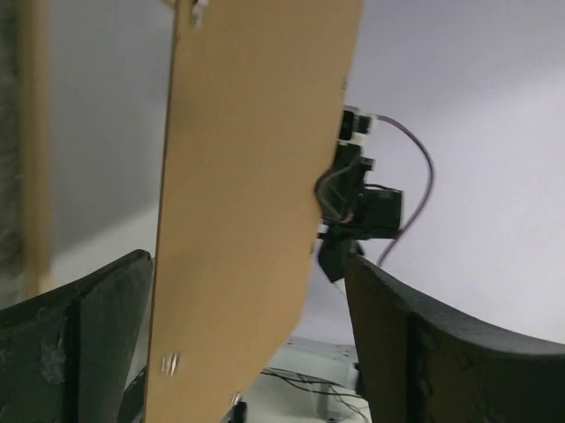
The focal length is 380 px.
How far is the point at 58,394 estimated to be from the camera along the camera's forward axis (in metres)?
0.08

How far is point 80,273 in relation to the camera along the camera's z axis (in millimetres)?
458

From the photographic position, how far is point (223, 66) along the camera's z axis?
0.684 feet

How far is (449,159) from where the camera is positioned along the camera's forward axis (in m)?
0.83

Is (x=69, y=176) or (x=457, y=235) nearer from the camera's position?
(x=69, y=176)

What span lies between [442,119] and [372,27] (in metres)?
0.24

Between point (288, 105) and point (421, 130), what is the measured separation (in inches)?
23.55

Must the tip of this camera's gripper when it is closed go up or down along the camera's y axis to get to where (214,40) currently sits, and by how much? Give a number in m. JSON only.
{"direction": "up", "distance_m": 0.108}

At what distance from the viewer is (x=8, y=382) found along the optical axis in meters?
0.06

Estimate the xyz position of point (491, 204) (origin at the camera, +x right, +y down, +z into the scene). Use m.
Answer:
(0.455, -0.014, 0.853)

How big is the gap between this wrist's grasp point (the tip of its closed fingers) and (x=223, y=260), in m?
0.12

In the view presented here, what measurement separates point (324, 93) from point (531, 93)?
23.89 inches

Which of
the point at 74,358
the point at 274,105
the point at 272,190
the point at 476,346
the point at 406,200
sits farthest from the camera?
the point at 406,200

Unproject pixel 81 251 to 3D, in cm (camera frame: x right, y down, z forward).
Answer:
(-24.9, 5.0, 45.7)

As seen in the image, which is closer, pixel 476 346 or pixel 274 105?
pixel 476 346

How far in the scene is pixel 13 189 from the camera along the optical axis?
356 mm

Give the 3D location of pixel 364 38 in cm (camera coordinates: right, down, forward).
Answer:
(16.6, -35.6, 78.9)

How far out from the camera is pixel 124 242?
0.54 metres

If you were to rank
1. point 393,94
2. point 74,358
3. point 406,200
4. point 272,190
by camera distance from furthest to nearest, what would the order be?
point 406,200 > point 393,94 > point 272,190 > point 74,358

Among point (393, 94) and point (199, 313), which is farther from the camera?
point (393, 94)

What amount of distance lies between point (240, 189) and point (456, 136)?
2.253ft

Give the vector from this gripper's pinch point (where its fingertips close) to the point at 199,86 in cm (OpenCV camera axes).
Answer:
(-2.9, -8.2, 4.5)

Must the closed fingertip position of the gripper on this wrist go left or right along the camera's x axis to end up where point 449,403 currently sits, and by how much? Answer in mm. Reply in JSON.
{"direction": "right", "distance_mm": 44}

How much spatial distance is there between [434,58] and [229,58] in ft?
2.25

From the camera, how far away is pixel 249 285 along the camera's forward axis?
31.5 cm

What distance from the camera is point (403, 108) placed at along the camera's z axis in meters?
0.81

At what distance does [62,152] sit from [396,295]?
427 millimetres
